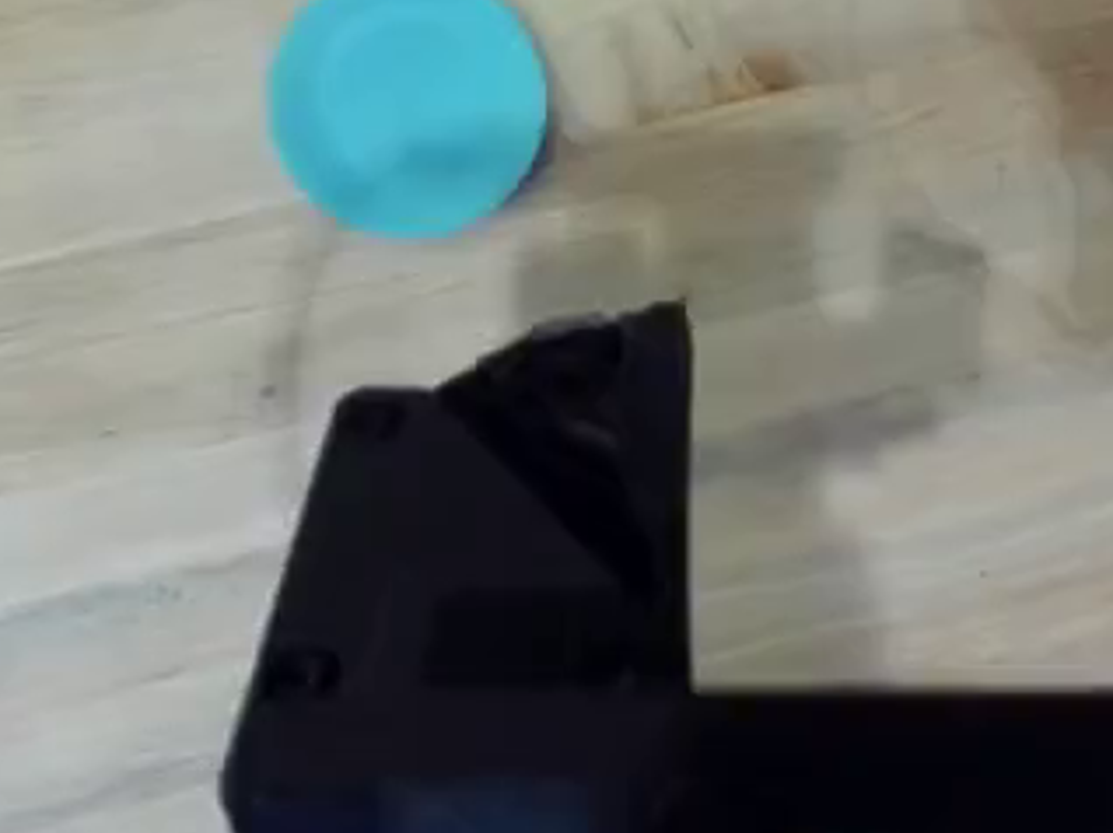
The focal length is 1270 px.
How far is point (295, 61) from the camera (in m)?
0.536
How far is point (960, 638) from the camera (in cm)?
56.0
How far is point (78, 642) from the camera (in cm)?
53.4
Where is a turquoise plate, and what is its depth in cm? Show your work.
Position in the image: (411, 99)
Edge pixels: (267, 99), (551, 99)
Apparent size = 551 - 267 = 284 px
Actual size ≈ 11.9 cm
Distance = focal length × actual size / apparent size = 1270 × 11.9 / 284 = 53.2 cm
